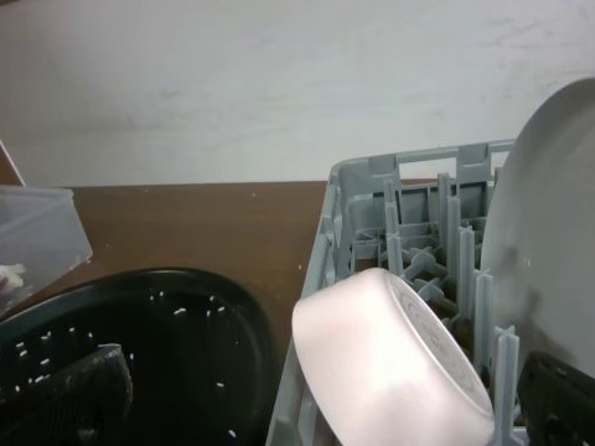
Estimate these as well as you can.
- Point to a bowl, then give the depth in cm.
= (389, 366), 17 cm
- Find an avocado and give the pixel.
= Not in the image
